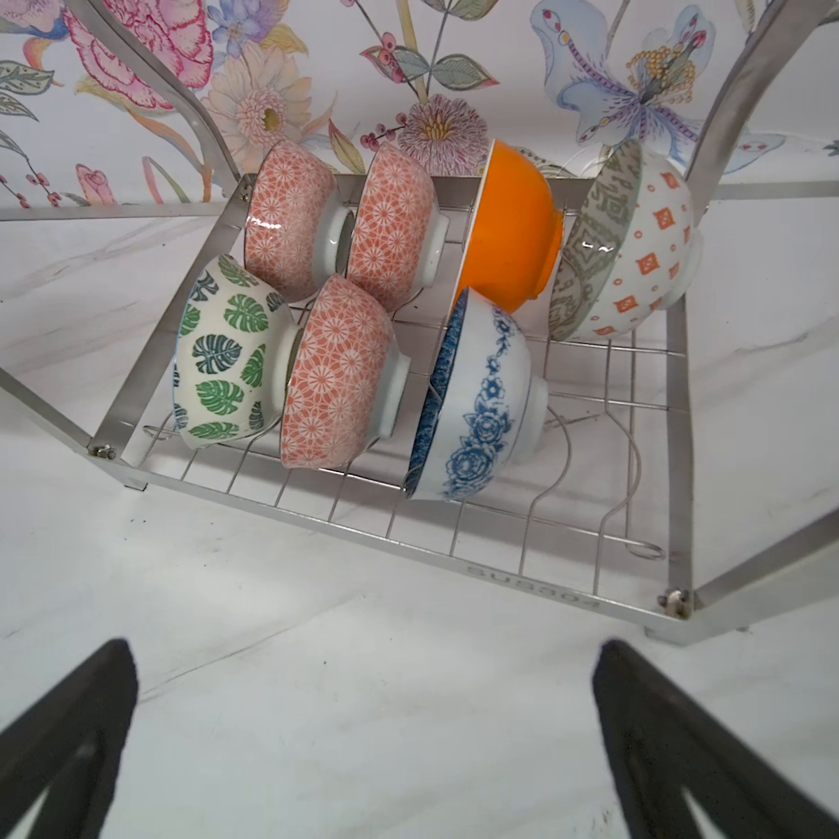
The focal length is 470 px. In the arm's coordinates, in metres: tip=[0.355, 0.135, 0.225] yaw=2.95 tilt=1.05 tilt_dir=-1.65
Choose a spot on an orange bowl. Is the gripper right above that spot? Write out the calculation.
Orange bowl: pixel (514, 240)
Spot straight below the gripper: (437, 711)
Offset right in the picture ~ 0.071 m
Offset up in the picture ~ 0.216 m
Picture right, in the arm's axes = (cos(yaw), sin(yaw)) = (cos(2.95), sin(2.95)) = (-0.982, 0.190)
Picture up, in the arm's axes = (-sin(yaw), cos(yaw)) = (-0.190, -0.982)
Move = offset right * picture right + offset up * picture up = 0.071 * (-0.982, 0.190) + 0.216 * (-0.190, -0.982) = (-0.111, -0.199) m
Target = tip + move = (0.355, 0.135) + (-0.111, -0.199) = (0.244, -0.064) m
Distance to move = sqrt((-0.111)**2 + (-0.199)**2) = 0.228 m
Lined up (within 0.02 m)? 0.228 >= 0.02, so no
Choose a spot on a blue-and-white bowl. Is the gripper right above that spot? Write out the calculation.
Blue-and-white bowl: pixel (482, 417)
Spot straight below the gripper: (437, 711)
Offset right in the picture ~ 0.038 m
Offset up in the picture ~ 0.105 m
Picture right, in the arm's axes = (cos(yaw), sin(yaw)) = (cos(2.95), sin(2.95)) = (-0.982, 0.190)
Picture up, in the arm's axes = (-sin(yaw), cos(yaw)) = (-0.190, -0.982)
Move = offset right * picture right + offset up * picture up = 0.038 * (-0.982, 0.190) + 0.105 * (-0.190, -0.982) = (-0.057, -0.096) m
Target = tip + move = (0.355, 0.135) + (-0.057, -0.096) = (0.298, 0.039) m
Distance to move = sqrt((-0.057)**2 + (-0.096)**2) = 0.112 m
Lined up (within 0.02 m)? 0.112 >= 0.02, so no
